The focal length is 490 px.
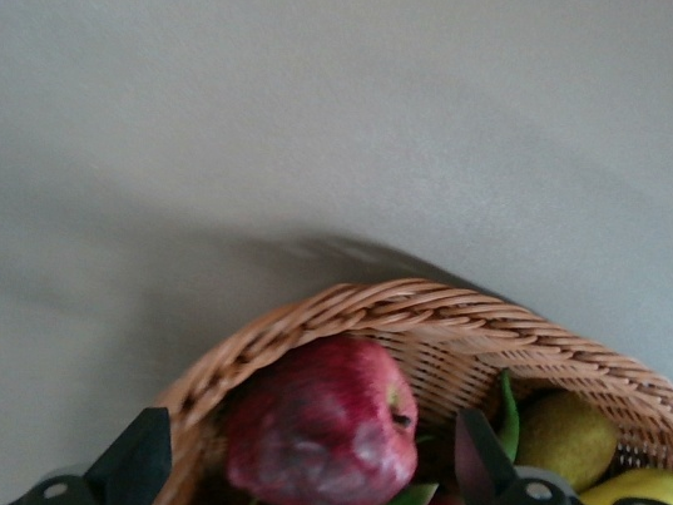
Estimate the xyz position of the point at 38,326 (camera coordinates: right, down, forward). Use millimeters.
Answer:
(-142, 35, 231)

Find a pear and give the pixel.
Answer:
[568, 435]

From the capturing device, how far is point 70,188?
219mm

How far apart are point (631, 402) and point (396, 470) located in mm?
143

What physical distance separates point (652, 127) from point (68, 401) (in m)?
0.348

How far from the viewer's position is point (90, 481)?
0.113 m

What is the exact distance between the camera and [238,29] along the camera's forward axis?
217 mm

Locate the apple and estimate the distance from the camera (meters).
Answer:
[321,430], 0.181 meters

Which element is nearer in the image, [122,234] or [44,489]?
[44,489]

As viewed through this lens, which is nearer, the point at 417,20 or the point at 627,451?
the point at 417,20

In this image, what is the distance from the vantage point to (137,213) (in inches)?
8.95

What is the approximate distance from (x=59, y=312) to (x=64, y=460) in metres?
0.082

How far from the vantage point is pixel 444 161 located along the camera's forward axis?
9.91 inches

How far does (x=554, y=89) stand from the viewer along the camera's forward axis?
25.4 cm

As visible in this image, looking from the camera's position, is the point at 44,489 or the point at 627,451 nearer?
the point at 44,489

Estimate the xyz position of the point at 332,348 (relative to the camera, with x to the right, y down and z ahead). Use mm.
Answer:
(-1, 38, 194)

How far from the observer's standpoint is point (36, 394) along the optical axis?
0.239 m

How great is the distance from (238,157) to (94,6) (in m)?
0.084

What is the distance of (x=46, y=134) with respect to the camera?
8.33 inches
